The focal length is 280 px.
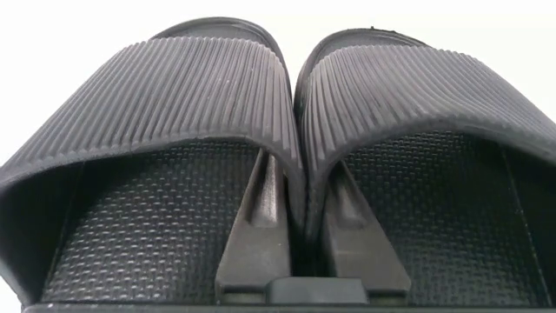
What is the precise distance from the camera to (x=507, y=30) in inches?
8.22

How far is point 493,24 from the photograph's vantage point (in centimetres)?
21.1

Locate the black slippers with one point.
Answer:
(201, 113)

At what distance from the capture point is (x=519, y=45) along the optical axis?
0.673 ft

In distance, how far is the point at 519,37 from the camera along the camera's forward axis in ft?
0.679

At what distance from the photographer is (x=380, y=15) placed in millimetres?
221

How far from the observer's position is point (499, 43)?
0.207m
